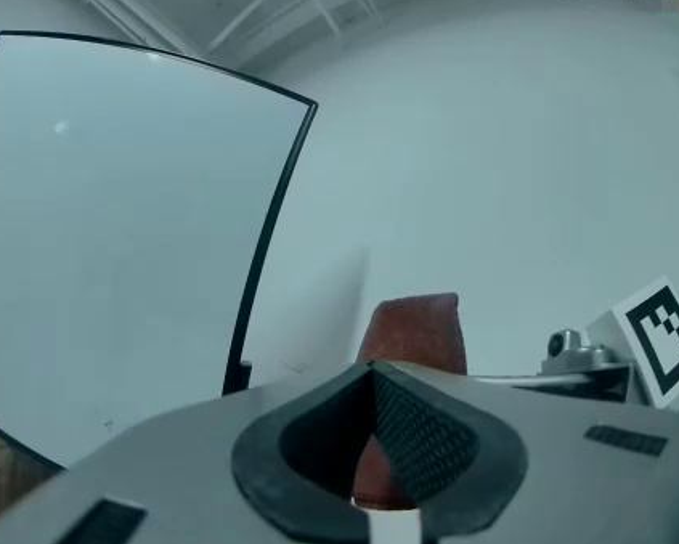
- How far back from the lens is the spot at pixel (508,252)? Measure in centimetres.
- 53.7 centimeters
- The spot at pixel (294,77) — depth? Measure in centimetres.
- 151.7 centimeters
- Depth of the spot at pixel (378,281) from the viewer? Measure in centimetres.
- 72.6 centimeters
